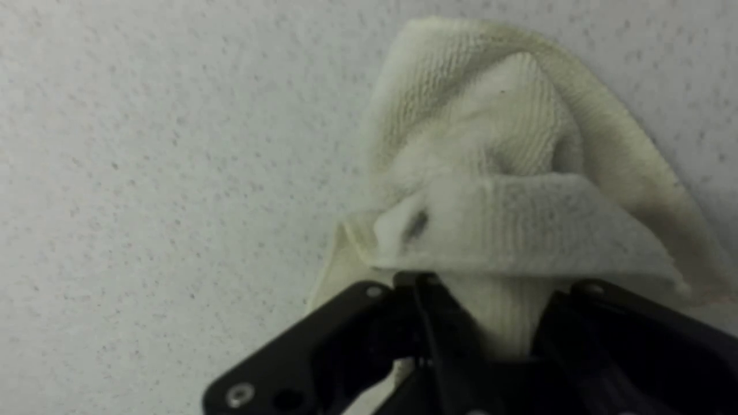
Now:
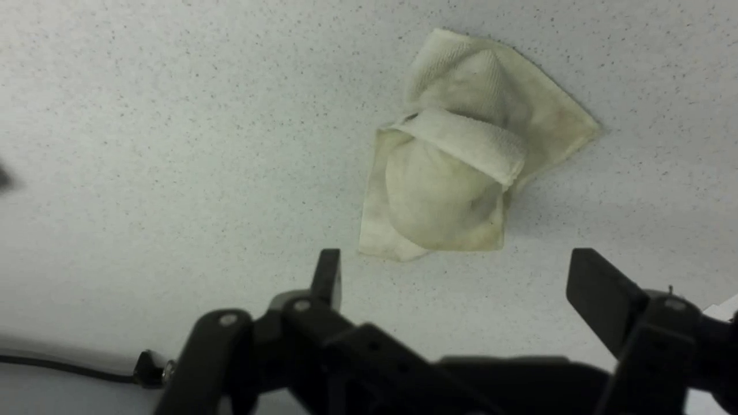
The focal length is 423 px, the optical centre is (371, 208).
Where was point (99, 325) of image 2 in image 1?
out of view
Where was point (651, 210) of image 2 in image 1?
out of view
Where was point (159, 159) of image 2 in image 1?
out of view
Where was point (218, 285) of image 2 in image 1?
[10, 372]
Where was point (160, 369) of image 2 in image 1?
out of view
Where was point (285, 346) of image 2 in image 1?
on the gripper
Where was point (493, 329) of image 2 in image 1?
out of view
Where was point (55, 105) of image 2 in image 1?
out of view
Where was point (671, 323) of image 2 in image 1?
on the gripper
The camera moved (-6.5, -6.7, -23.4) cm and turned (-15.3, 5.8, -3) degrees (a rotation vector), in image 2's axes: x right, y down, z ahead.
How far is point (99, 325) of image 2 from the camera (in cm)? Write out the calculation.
In image 1: out of view, so can't triangulate
Depth ~ 53.3 cm
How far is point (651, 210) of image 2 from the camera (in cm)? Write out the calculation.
In image 1: out of view, so can't triangulate
Depth ~ 37.2 cm
